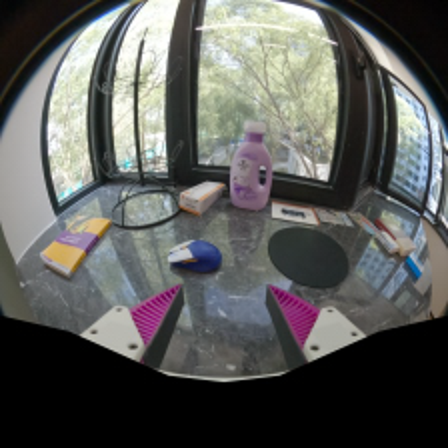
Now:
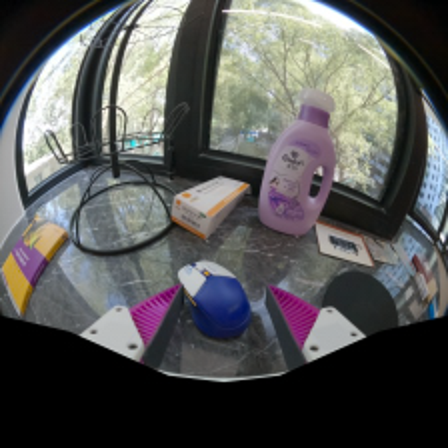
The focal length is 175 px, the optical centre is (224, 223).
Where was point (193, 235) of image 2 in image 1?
[192, 214]
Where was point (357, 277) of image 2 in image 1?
[300, 229]
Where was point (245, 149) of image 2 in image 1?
[221, 161]
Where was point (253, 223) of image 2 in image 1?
[228, 205]
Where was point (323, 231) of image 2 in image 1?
[277, 206]
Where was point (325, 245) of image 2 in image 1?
[276, 213]
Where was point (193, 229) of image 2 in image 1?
[192, 210]
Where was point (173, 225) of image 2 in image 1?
[180, 210]
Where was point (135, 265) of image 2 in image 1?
[161, 229]
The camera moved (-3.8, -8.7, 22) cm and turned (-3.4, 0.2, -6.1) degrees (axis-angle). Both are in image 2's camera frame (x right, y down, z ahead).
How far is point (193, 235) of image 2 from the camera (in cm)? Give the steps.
In image 1: (192, 214)
Lens distortion: small
Without the rotation = (192, 214) rotated by (3.4, -0.2, 6.1) degrees = (193, 200)
Disparity in y = 200 − 235 = -35 px
Pixels from centre = 200 − 223 = -23 px
Depth = (focal length × move down − pixels from centre × move ahead) / disparity = (175 × (-8.7) − (-23) × 22) / (-35) = (-1522.5 − (-506)) / (-35) = -1016.5 / (-35) = 29.0 cm
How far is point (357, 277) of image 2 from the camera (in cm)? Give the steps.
In image 1: (300, 229)
Lens distortion: too large to triangulate
Depth ≈ 24.6 cm
